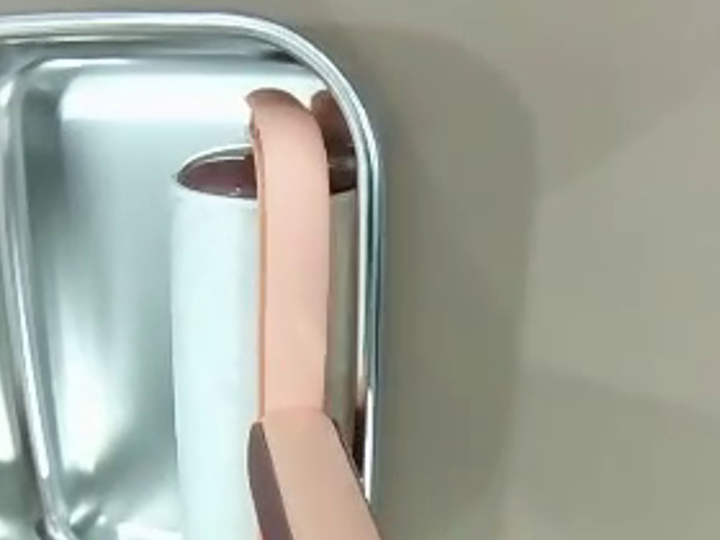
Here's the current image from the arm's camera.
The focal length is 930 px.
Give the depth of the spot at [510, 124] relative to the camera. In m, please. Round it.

About 0.22 m.

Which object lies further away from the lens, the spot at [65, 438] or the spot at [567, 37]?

The spot at [65, 438].

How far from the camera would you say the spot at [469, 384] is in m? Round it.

About 0.24 m.

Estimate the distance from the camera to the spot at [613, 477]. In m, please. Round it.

About 0.24 m.

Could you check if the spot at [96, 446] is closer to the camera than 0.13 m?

No.

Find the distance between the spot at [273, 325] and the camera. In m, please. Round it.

About 0.18 m.

